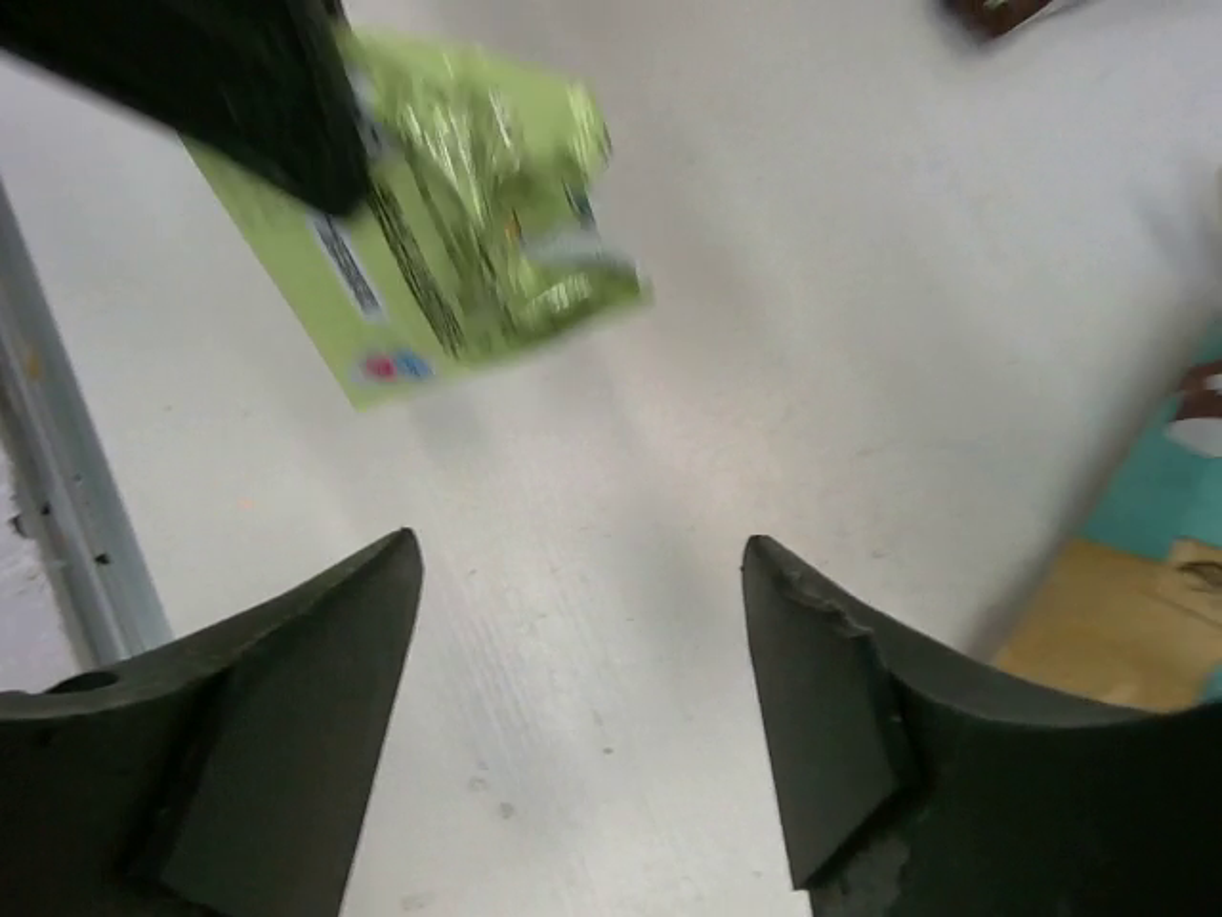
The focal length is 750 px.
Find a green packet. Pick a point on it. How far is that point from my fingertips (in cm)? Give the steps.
Where the fingertips would meet: pixel (579, 553), depth ≈ 14.9 cm
Green packet: pixel (472, 258), depth ≈ 16.6 cm
Forward = object depth − fingertip depth = 16.6 − 14.9 = 1.7 cm
Right of the fingertips ≈ -2.5 cm
Down from the fingertips ≈ -6.4 cm
Distance = √(forward² + right² + down²) = √(1.7² + (-2.5)² + (-6.4)²) = 7.1 cm
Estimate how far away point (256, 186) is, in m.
0.165
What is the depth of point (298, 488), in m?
0.323
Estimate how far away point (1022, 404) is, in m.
0.291
